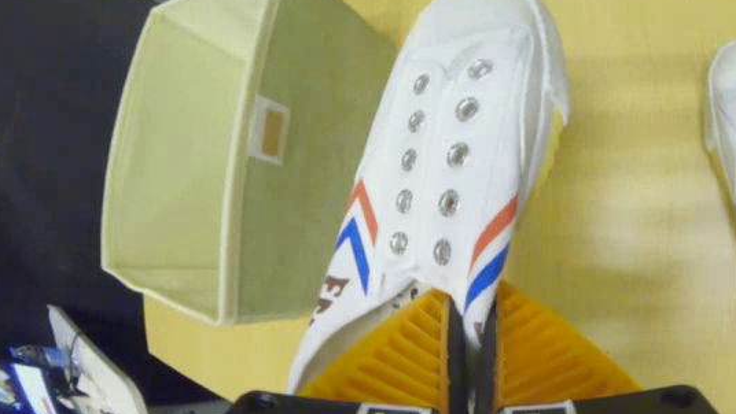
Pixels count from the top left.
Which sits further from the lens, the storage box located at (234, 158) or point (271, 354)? Point (271, 354).
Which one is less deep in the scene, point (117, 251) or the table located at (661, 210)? The table located at (661, 210), by the look of it.
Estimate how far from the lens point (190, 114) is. It's about 43.3 centimetres away.
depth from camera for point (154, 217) 40.4 centimetres from the camera.
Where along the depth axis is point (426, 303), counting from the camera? 13.7 centimetres from the camera.
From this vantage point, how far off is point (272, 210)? I'd say 28.0 centimetres.
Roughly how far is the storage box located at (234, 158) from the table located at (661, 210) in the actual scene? It comes to 27.8 centimetres.
